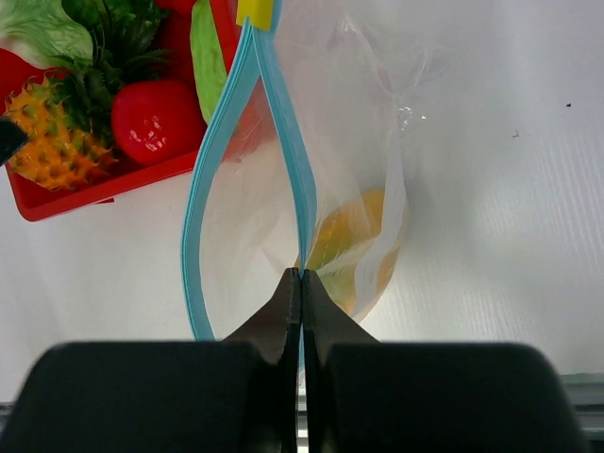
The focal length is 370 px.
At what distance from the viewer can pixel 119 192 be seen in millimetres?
322

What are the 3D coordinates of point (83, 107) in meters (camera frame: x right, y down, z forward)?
(-0.200, -0.111, 0.330)

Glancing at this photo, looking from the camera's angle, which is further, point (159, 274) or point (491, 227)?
point (159, 274)

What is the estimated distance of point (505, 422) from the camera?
30 mm

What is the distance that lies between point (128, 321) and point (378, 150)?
14.27 inches

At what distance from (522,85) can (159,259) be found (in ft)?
1.26

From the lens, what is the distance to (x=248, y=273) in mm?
368

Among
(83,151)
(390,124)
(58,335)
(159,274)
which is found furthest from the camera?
(58,335)

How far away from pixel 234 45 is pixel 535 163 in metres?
0.24

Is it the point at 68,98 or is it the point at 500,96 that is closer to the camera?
the point at 500,96

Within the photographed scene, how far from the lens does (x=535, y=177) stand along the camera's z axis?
270 millimetres

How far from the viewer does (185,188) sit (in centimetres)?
39.1

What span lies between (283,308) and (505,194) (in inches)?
9.54

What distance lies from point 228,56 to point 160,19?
0.444 feet

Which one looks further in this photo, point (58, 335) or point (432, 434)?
point (58, 335)

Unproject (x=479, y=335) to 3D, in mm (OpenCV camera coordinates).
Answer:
(143, 86, 302)

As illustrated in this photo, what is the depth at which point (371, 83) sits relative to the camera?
0.30m

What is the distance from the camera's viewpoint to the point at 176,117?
0.31 meters

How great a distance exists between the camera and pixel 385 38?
0.29m

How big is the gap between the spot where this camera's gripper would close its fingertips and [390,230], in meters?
0.17

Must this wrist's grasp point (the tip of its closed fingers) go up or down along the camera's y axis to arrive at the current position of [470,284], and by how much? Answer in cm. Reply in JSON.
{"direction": "down", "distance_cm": 2.4}

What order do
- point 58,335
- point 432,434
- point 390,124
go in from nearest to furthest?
point 432,434 < point 390,124 < point 58,335

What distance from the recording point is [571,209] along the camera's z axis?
0.868ft

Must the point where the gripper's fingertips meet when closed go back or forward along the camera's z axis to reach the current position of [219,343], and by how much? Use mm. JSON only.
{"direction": "back", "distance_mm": 114}

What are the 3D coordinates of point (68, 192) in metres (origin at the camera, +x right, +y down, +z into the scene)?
(-0.239, -0.038, 0.369)

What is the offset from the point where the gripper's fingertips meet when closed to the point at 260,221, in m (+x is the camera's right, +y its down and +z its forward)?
(-0.042, -0.028, 0.206)

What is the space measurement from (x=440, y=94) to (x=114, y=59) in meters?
0.28
